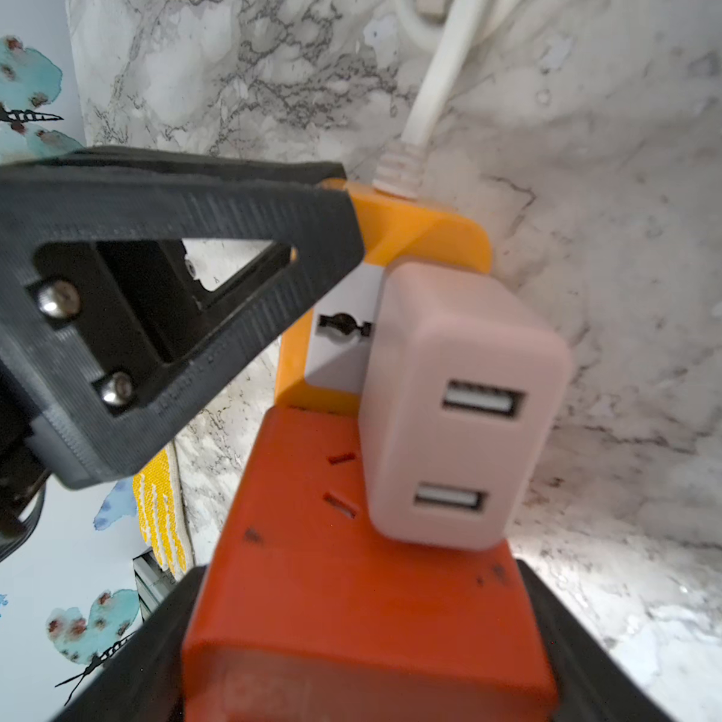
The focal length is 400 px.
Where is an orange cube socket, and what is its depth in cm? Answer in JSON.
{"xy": [343, 623], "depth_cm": 6.3}
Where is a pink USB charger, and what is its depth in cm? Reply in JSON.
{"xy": [471, 367], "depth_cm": 6.3}
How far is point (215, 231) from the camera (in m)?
0.080
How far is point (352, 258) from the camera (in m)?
0.088
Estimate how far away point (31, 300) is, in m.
0.073
